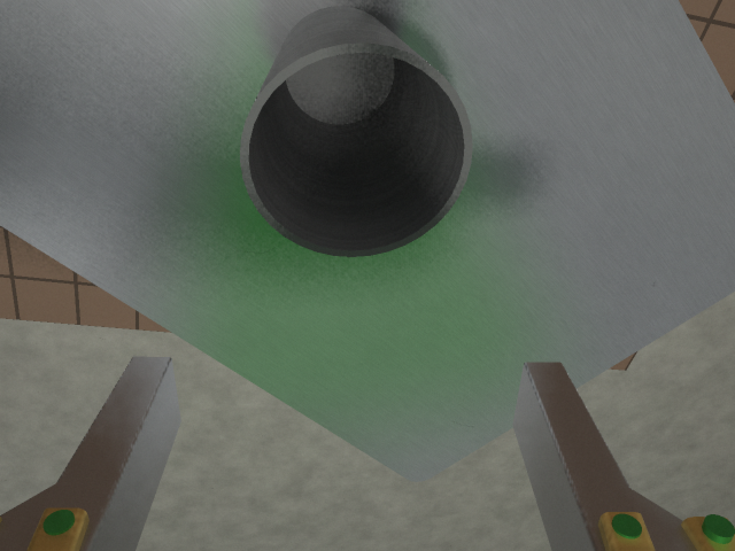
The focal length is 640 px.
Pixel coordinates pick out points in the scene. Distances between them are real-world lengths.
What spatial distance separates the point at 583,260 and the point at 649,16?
0.461ft

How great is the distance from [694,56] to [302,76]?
0.193m

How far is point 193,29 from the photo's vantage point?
0.283m

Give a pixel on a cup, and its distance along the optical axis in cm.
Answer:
[354, 138], 30.2 cm

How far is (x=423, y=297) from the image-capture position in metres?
0.388

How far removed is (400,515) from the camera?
1.611 meters

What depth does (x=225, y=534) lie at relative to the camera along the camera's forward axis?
62.21 inches

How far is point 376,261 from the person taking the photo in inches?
14.50

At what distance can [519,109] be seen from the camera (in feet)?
1.055

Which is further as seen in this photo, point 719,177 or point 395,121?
point 719,177

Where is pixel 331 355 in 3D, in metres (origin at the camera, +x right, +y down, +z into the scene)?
(-0.023, 0.051, 0.409)

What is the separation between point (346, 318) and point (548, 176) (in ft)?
0.476

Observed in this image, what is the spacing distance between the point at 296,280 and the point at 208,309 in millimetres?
56

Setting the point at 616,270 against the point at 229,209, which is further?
the point at 616,270

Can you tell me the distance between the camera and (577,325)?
416 mm

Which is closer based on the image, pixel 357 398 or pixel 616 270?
pixel 616 270

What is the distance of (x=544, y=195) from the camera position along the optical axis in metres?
0.354

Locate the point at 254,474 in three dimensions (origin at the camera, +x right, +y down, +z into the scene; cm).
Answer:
(-25.8, 45.5, 145.2)
